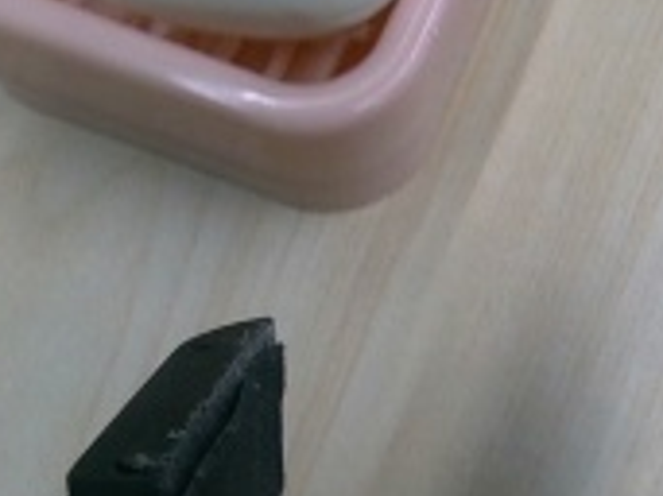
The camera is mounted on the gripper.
depth of the pink soap dish seen at [215, 75] (centimetres): 13
which farther the spot at [653, 106] or the spot at [331, 13]: spot at [653, 106]
the spot at [451, 393] distance from lens (centimetres): 15
